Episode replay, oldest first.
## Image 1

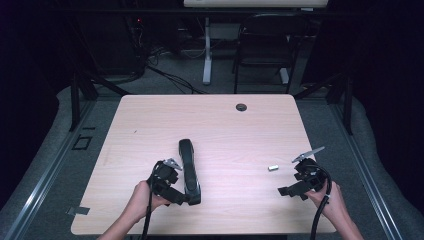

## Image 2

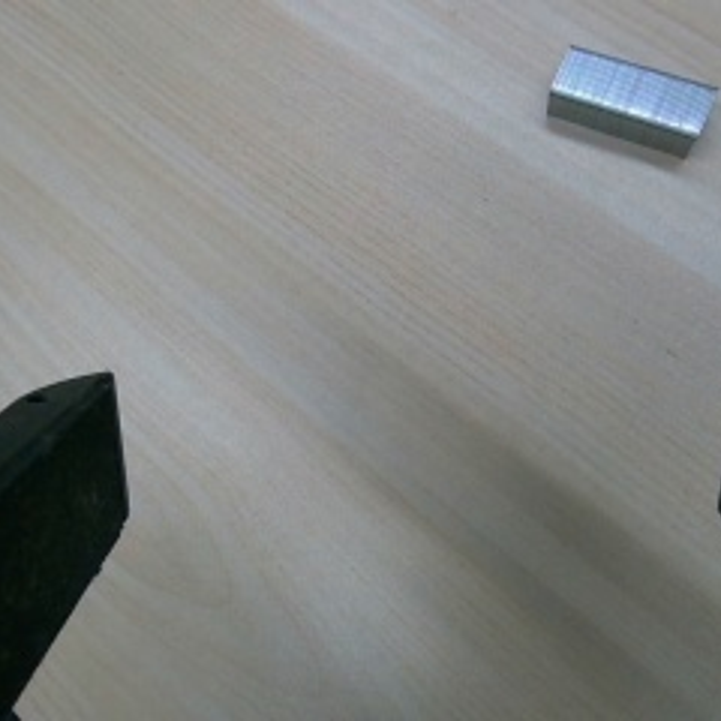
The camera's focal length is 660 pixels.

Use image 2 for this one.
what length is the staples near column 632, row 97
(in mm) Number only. 34
